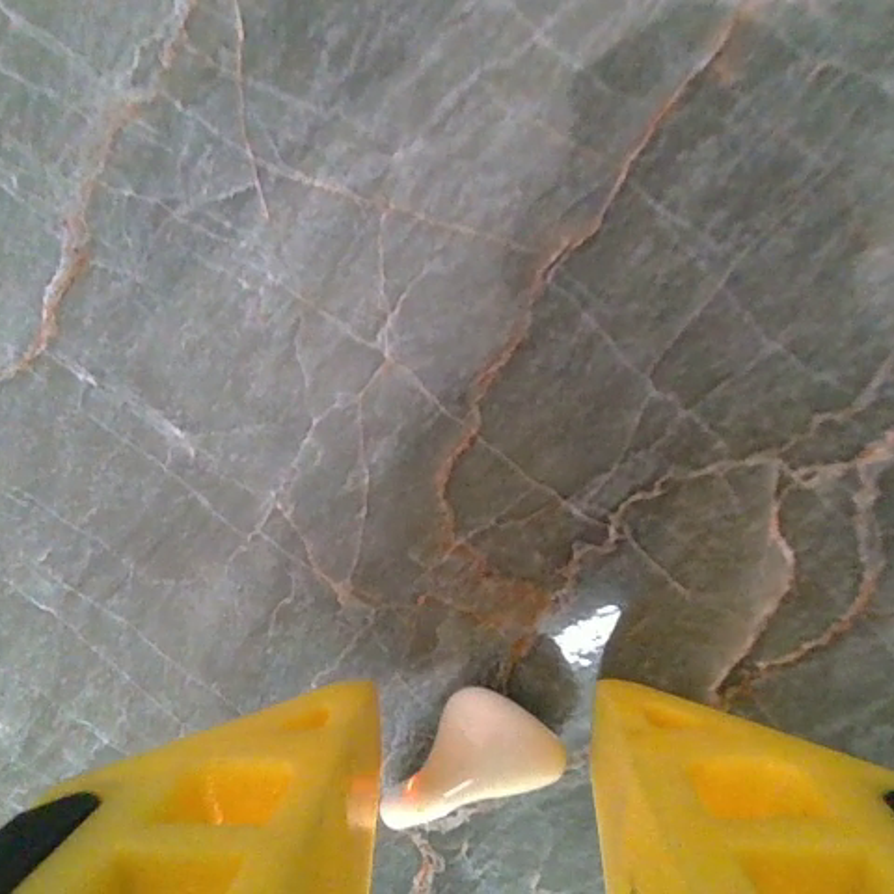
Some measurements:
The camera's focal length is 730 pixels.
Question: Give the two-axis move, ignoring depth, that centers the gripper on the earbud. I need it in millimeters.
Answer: Right by 0 mm; down by 3 mm

